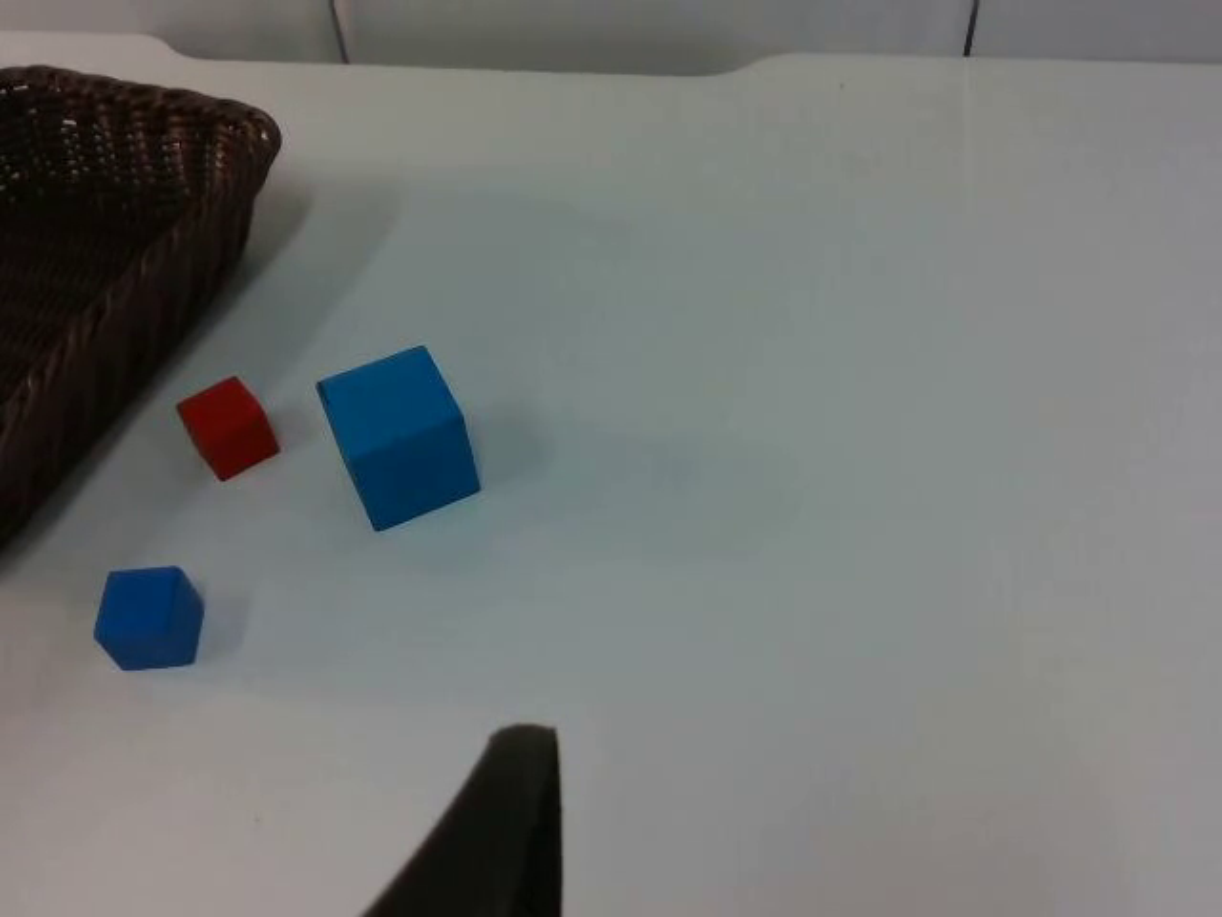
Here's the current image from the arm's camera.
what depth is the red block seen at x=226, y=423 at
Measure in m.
Roughly 0.506 m.
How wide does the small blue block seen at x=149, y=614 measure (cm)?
Roughly 3.9 cm.
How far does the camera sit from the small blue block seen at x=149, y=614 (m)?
Roughly 0.442 m.
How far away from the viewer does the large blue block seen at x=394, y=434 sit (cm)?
Roughly 46.6 cm.
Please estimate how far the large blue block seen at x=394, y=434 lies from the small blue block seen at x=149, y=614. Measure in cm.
Roughly 11.4 cm.
